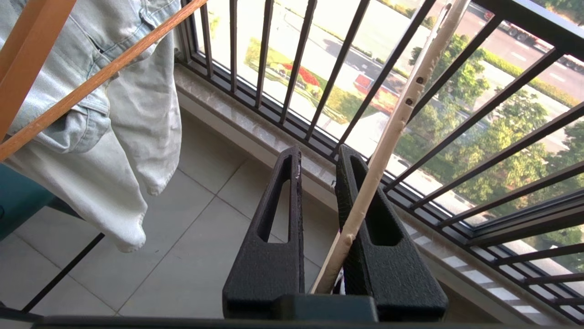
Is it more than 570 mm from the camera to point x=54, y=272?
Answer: Yes
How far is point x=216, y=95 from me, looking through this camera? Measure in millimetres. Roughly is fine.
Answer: 1323 mm
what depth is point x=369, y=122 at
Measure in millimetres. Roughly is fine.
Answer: 1010 mm
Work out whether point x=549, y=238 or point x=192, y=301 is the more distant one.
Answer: Point x=192, y=301
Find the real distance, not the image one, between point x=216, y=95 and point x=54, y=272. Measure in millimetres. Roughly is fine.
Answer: 976 mm
